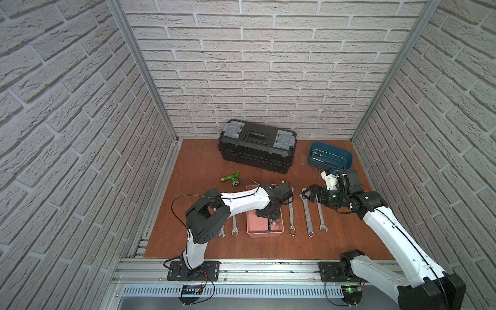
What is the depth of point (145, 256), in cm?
79.8
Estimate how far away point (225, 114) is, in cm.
111.8
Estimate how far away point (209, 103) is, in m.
1.070
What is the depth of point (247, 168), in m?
1.078
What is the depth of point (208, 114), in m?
1.125
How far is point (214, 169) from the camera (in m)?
1.081
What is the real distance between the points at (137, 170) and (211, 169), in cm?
36.4
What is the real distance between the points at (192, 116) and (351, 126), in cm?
99.8
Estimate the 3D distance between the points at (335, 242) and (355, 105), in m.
0.753
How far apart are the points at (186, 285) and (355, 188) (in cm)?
72.0
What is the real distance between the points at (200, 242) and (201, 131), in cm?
86.8
